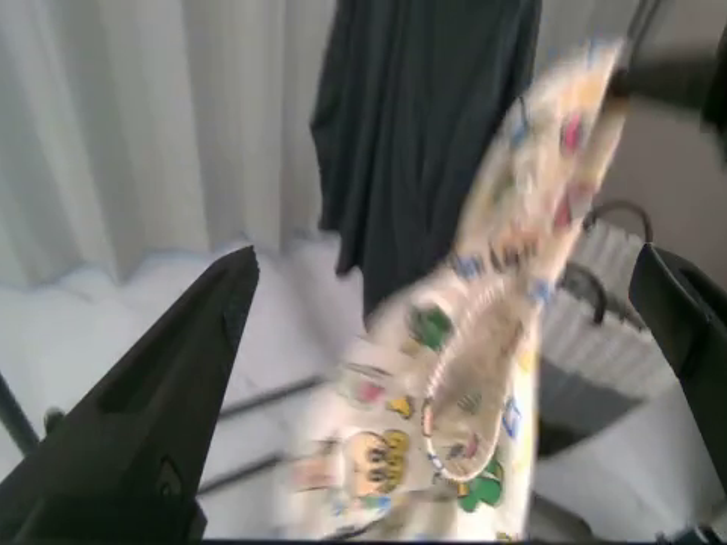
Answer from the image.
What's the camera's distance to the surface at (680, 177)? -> about 1.378 m
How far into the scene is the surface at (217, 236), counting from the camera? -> about 1.422 m
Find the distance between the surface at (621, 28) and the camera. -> about 1.604 m
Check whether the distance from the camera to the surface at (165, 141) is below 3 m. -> yes
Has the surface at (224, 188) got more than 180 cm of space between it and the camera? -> no
